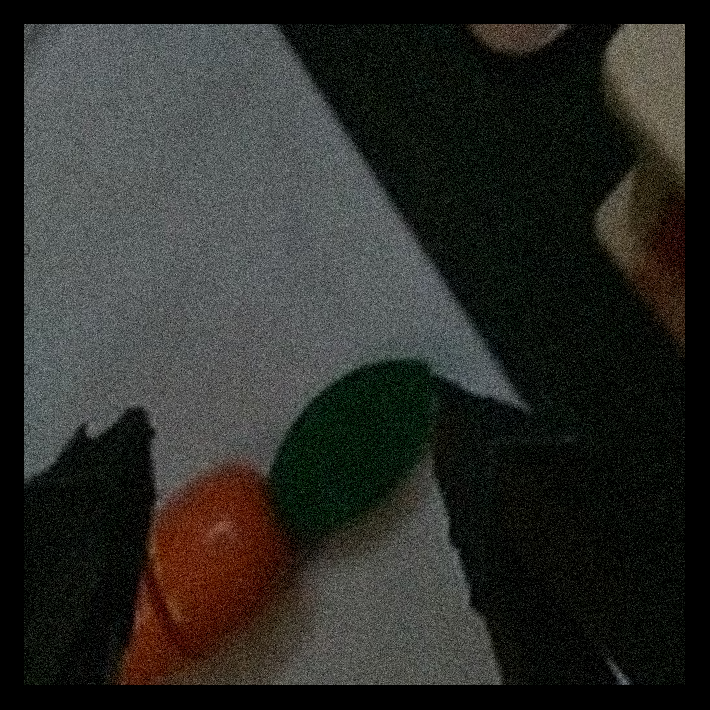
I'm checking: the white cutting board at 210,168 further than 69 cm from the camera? nope
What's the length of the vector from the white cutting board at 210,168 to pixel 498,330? about 10.6 cm
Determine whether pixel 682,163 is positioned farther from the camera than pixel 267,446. nope
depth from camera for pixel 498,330 about 25.8 cm
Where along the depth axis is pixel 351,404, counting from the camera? about 24.5 cm
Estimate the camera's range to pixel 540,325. about 25.5 cm
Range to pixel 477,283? about 26.1 cm
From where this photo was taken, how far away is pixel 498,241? about 26.1 cm
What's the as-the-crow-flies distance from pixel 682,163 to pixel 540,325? about 10.9 cm
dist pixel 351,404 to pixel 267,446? about 3.9 cm
